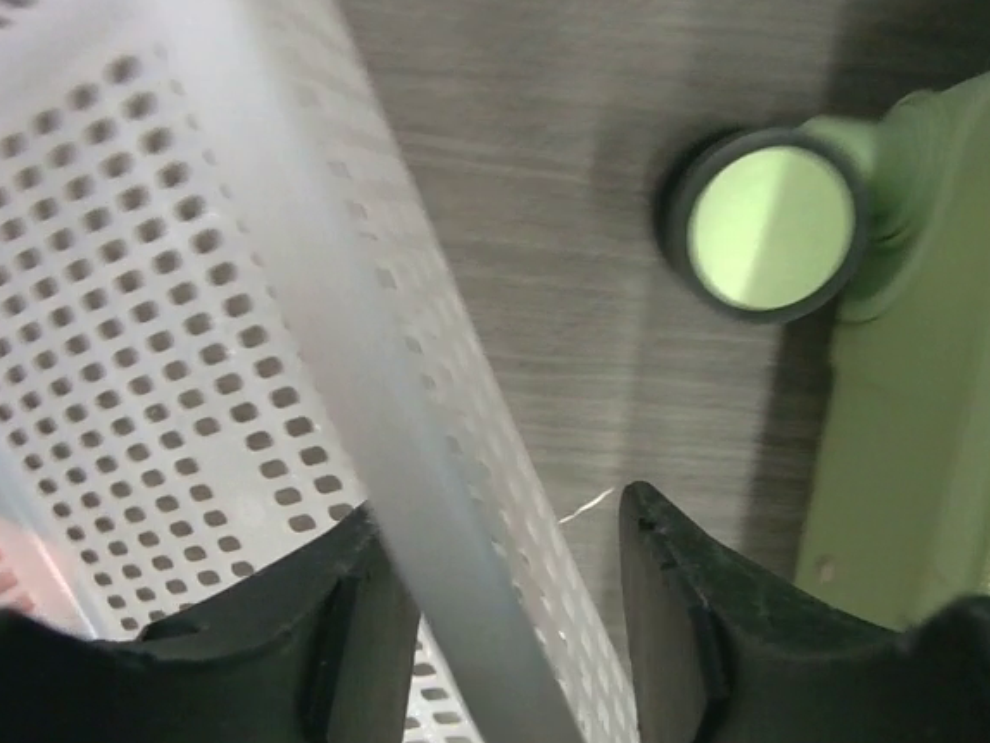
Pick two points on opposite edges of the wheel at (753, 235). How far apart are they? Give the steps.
Actual size ≈ 5.1 cm
Edges: (712, 298), (818, 139)
Size in the image = √((818 - 712)² + (298 - 139)²) = 191 px
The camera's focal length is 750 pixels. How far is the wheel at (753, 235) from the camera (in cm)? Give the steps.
Distance = focal length × actual size / size in the image = 750 × 5.1 / 191 = 20.0 cm
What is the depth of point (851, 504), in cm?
22.2
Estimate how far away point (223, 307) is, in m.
0.223
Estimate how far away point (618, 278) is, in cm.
25.8
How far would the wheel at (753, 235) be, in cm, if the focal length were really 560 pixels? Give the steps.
Distance = focal length × actual size / size in the image = 560 × 5.1 / 191 = 15.0 cm
